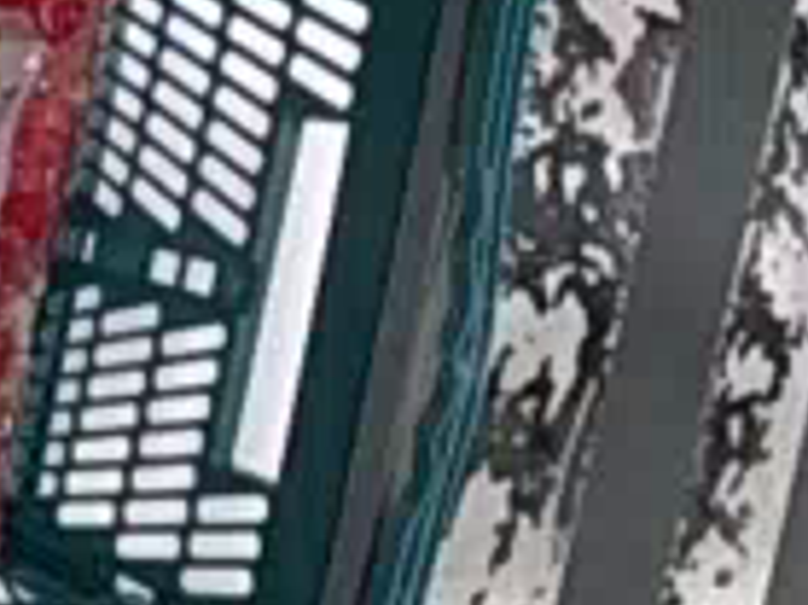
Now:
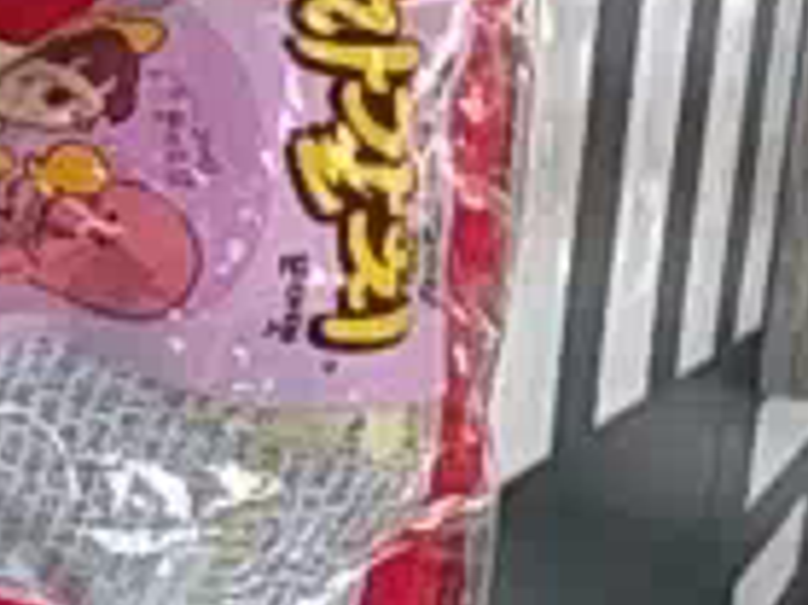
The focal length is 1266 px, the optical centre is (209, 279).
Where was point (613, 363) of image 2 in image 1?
out of view
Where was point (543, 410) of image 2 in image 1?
out of view
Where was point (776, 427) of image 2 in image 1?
out of view
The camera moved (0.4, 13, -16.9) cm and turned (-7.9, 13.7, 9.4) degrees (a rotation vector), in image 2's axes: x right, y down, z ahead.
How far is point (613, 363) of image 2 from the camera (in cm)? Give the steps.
In image 1: out of view, so can't triangulate
Depth by eye ≈ 412.2 cm
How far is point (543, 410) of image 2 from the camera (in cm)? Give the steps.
In image 1: out of view, so can't triangulate
Depth by eye ≈ 362.0 cm
